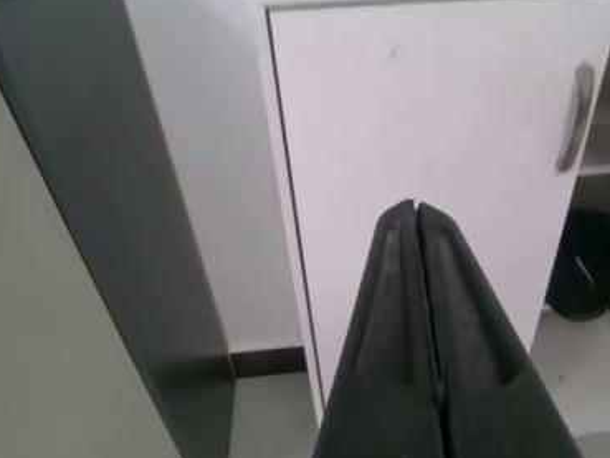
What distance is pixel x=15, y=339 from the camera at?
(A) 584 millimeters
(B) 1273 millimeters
(A) 584 millimeters

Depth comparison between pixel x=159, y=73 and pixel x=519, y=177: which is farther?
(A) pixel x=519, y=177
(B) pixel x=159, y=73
(B) pixel x=159, y=73

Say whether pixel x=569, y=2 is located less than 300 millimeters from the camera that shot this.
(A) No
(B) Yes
(A) No

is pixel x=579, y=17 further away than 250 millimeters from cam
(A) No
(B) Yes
(B) Yes

